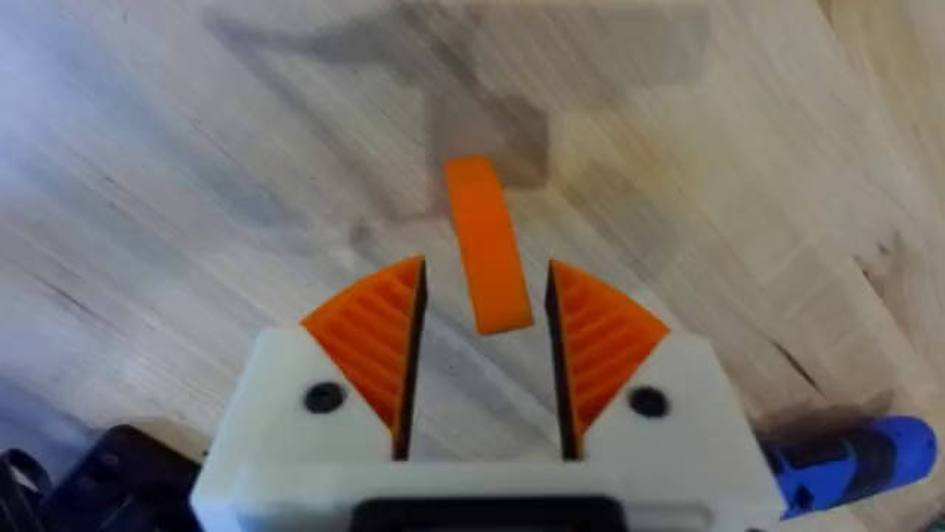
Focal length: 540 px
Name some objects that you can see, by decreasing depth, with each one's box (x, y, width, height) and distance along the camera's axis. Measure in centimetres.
blue and black tool: [763, 415, 173, 104]; 31.4 cm
orange rectangular block: [444, 157, 89, 177]; 19.2 cm

